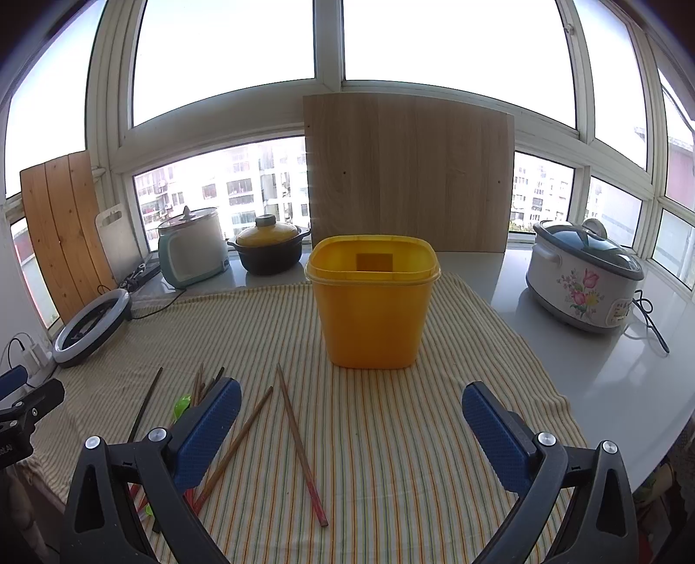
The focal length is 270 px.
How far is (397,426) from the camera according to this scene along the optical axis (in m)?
0.26

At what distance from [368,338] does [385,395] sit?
0.07 metres

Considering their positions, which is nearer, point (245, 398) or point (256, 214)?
point (245, 398)

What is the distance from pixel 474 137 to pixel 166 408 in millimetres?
834

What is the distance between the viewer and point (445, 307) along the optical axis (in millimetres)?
449

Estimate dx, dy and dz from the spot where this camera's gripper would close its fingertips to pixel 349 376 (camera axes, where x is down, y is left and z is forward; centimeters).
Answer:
(5.9, 0.2, 20.0)

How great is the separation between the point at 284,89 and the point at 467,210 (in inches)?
22.28

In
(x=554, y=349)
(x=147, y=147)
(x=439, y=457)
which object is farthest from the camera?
(x=147, y=147)

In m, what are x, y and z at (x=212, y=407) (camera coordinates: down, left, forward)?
(0.037, 0.049, 0.080)

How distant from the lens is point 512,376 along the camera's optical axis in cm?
30.2

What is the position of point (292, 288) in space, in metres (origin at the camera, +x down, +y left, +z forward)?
(-0.027, 0.115, 0.520)

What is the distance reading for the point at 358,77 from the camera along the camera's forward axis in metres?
0.53

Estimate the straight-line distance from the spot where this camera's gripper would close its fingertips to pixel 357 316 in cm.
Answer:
15.5

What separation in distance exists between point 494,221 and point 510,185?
119 mm

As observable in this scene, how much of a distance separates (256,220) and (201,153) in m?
0.31

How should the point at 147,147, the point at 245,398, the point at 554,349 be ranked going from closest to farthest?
the point at 245,398, the point at 554,349, the point at 147,147

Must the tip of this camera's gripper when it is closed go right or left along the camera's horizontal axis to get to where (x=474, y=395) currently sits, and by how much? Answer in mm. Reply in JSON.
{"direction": "right", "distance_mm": 49}

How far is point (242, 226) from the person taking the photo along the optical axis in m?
0.74

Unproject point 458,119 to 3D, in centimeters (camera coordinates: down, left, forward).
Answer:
(-45.3, -27.0, 50.9)

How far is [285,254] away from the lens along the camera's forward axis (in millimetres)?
570

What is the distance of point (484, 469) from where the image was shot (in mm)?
203

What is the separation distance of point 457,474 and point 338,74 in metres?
0.78

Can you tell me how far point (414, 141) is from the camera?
543 mm

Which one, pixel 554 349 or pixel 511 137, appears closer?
pixel 554 349

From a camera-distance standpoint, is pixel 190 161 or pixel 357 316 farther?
pixel 190 161

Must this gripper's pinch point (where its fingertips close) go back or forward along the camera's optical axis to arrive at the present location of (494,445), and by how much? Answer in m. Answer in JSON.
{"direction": "back", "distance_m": 0.056}

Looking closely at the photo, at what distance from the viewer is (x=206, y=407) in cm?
7.9
